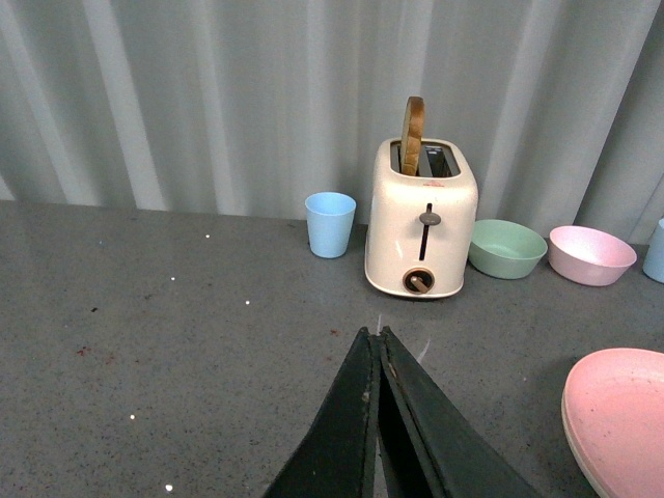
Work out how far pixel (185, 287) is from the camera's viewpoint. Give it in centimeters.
about 57.2 cm
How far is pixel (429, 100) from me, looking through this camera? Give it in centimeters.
about 63.5 cm
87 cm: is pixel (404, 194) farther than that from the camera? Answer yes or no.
no
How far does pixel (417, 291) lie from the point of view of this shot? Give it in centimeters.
about 53.2 cm
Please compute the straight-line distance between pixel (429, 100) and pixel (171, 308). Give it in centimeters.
about 48.2 cm
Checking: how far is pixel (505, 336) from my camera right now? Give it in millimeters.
about 504 mm
